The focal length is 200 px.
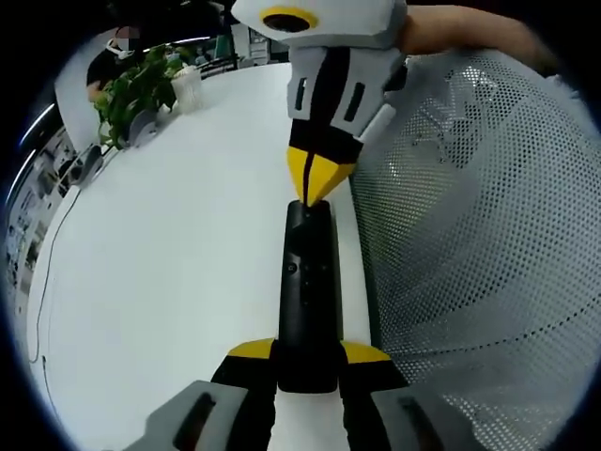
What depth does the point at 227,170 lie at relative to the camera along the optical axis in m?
0.22

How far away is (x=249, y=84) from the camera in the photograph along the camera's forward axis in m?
0.52

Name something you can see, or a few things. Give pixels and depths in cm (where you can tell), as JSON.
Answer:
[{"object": "potted plant", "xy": [136, 88]}, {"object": "long black remote control", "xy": [309, 291], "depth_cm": 12.8}, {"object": "white table", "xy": [178, 243], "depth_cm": 16.6}]

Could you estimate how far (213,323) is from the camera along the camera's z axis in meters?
0.13

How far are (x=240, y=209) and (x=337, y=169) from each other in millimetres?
111

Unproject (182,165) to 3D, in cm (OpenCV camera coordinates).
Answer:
(-19.6, -11.9, 23.9)

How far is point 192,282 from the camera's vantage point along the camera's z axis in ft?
0.48

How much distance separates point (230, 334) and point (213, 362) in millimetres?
26

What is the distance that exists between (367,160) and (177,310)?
236 millimetres

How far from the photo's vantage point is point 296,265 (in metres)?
0.14

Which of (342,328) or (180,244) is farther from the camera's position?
(180,244)

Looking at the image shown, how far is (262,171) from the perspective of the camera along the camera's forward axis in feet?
0.71

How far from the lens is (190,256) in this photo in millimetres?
159

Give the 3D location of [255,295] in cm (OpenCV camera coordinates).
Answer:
(-4.2, 3.9, 14.2)

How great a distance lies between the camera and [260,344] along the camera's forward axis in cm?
9.7

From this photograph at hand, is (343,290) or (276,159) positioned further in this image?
(276,159)

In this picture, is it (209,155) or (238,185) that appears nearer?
(238,185)

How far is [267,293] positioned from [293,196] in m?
0.10
